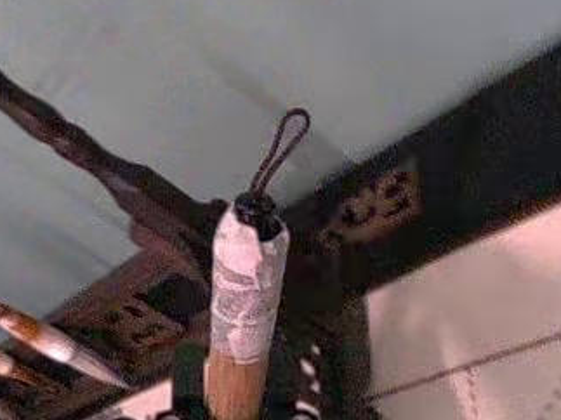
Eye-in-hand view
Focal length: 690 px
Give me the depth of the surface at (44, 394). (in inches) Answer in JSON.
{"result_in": 14.6}
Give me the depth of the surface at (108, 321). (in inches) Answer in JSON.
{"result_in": 12.5}
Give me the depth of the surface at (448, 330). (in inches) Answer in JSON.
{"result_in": 11.4}
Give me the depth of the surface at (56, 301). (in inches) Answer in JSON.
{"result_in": 21.4}
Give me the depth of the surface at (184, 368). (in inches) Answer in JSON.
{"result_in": 6.4}
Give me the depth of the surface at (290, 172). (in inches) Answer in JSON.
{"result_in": 16.5}
